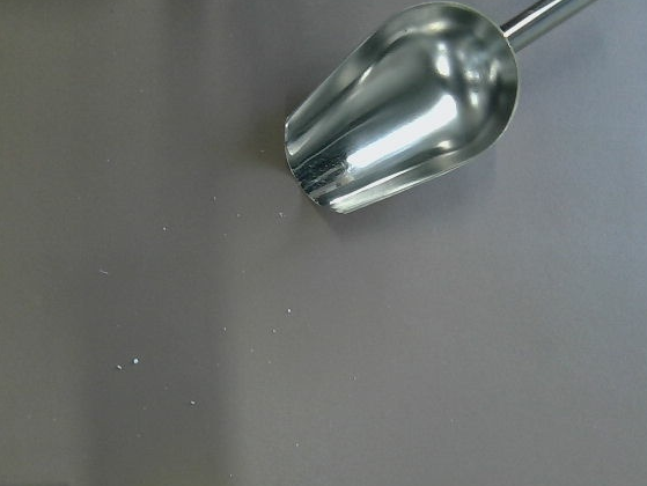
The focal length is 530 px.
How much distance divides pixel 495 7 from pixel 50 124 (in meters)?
0.30

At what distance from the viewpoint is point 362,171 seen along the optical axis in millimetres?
331

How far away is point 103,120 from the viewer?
1.136 feet

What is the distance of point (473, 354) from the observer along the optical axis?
35.4 centimetres

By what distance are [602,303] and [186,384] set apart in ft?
0.92

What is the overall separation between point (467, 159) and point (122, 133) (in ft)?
0.72

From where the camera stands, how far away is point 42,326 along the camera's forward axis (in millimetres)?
342

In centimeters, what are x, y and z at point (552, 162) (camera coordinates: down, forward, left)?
(-5.4, 35.8, -15.4)

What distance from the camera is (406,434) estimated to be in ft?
1.15

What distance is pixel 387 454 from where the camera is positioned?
35.0 cm

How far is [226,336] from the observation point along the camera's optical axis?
347 mm

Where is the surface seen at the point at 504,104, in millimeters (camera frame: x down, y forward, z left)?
(-83, 321, -109)

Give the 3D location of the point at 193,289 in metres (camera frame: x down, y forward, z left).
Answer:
(0.030, 0.347, 0.084)

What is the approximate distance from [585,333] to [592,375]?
0.093 ft

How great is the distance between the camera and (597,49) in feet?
1.18

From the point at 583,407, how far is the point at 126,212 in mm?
328

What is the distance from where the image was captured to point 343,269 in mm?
351

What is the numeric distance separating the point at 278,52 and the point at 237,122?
2.09 inches
